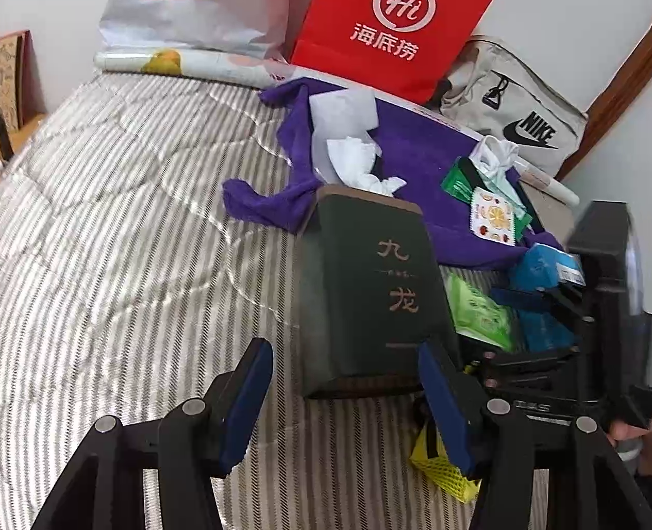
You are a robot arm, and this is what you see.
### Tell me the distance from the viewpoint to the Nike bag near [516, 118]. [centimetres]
41.8 centimetres

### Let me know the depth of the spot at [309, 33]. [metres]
0.347 metres

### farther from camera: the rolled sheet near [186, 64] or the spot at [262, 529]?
the rolled sheet near [186, 64]

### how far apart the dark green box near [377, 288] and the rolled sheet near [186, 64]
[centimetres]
33.4 centimetres

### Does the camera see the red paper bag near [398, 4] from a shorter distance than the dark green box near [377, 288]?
no

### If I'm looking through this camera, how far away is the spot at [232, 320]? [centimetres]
19.2 centimetres

